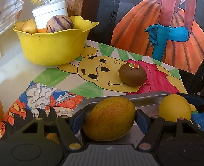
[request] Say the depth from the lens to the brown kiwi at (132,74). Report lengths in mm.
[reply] 242 mm
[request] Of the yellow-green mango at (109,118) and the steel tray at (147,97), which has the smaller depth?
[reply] the yellow-green mango
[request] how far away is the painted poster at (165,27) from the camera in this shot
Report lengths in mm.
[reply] 507 mm
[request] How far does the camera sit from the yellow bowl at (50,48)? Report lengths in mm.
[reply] 215 mm
